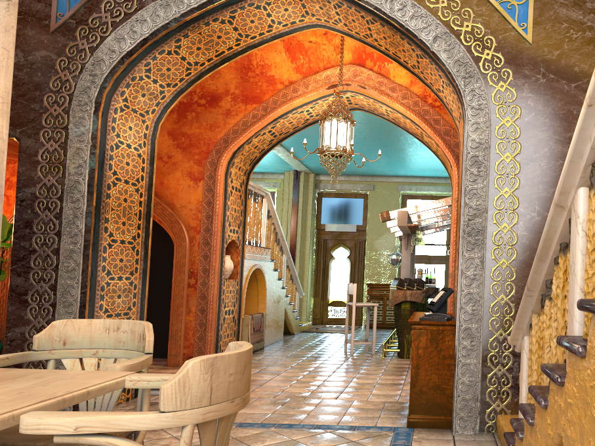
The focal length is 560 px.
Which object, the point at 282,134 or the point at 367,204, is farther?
the point at 367,204

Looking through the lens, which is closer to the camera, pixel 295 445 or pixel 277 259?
pixel 295 445

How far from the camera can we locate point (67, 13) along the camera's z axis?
6322 mm

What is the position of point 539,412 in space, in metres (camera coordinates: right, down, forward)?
(1.39, 1.09, 2.95)

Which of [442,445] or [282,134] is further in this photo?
[282,134]

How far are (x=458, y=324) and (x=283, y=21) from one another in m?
3.97

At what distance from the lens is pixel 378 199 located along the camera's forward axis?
54.0ft

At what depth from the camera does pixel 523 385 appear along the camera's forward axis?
12.7 ft

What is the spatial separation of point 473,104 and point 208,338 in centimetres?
558

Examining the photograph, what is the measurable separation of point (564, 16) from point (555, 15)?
0.28 feet

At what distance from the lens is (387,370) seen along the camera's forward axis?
855cm

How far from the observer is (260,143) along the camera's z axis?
979cm

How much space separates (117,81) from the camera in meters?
6.26

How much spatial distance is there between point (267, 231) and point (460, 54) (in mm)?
7156

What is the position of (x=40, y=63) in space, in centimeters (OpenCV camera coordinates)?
(-246, -155, 637)

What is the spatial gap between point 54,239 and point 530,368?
471cm

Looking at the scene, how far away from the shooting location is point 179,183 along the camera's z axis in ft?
30.9

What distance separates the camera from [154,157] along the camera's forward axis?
23.6ft

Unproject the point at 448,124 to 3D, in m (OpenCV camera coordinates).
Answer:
(2.27, -1.53, 8.47)

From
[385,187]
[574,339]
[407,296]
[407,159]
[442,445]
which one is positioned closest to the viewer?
[574,339]

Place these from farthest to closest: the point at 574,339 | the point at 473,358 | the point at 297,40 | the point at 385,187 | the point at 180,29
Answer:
the point at 385,187, the point at 297,40, the point at 180,29, the point at 473,358, the point at 574,339

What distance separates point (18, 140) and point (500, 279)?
491 centimetres

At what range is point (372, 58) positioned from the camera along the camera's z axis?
340 inches
